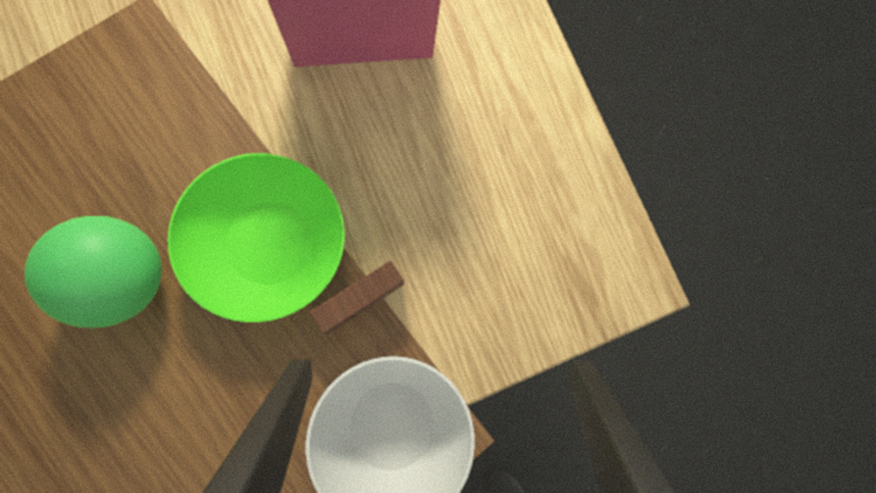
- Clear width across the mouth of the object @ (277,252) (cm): 11
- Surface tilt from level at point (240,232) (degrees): 0
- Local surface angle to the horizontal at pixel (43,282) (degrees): 24
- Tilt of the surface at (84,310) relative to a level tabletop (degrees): 49
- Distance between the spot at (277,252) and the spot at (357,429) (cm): 13
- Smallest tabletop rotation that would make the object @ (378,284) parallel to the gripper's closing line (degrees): 34
